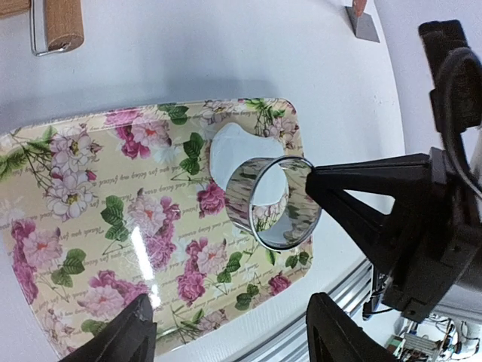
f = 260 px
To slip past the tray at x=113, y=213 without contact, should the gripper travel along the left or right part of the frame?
right

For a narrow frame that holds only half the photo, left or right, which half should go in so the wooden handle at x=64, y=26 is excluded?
right

